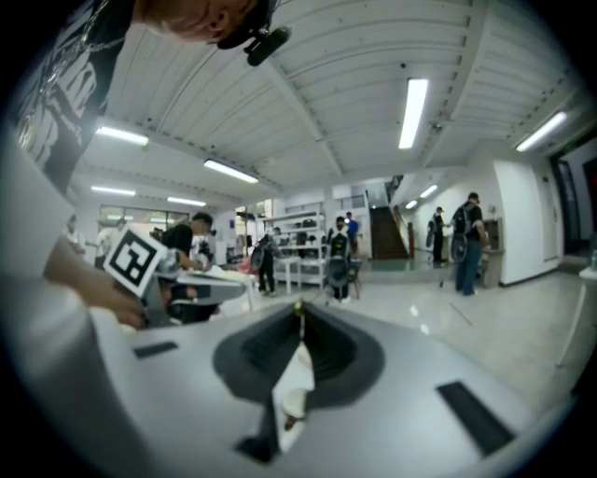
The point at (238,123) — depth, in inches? 64.8 in.
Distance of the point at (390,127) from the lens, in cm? 173.5 cm.
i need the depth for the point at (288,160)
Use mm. 2854 mm.
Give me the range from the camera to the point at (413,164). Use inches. 102.0 in.
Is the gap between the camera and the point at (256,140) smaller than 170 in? Yes.
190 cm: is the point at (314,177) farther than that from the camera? Yes.
